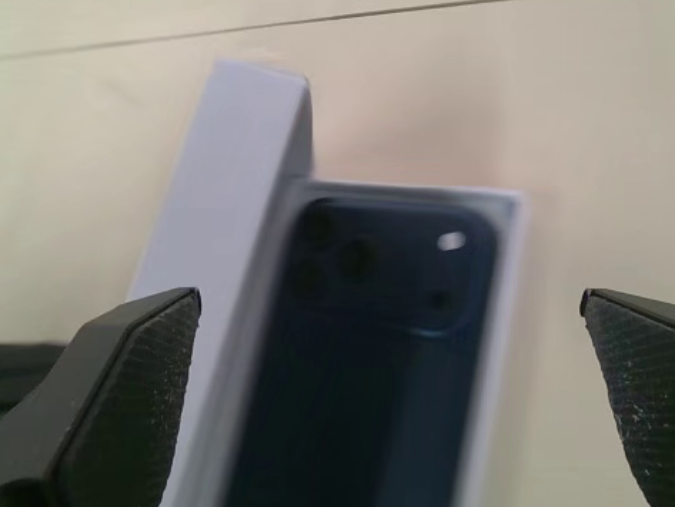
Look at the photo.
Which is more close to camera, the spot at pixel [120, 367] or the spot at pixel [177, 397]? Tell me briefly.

That would be the spot at pixel [120, 367].

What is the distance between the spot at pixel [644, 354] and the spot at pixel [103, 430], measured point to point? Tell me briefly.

About 3.0 in, straight-line.

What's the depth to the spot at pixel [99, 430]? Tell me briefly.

I'd estimate 2.4 in.

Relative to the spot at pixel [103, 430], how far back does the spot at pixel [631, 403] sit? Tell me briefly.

Something like 0.9 in.

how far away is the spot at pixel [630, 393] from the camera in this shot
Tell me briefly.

Estimated at 3.5 in.

